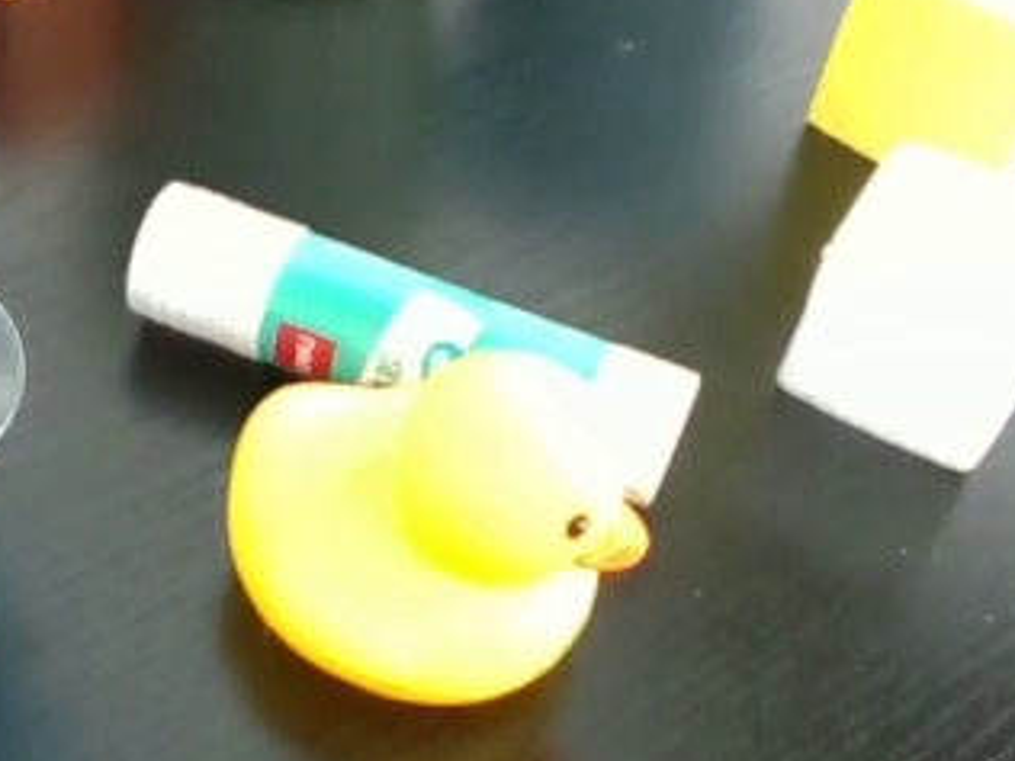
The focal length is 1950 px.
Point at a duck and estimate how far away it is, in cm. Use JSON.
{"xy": [428, 528], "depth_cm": 24.4}
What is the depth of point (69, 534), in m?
0.270
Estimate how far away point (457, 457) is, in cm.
23.8
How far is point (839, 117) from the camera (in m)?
0.347
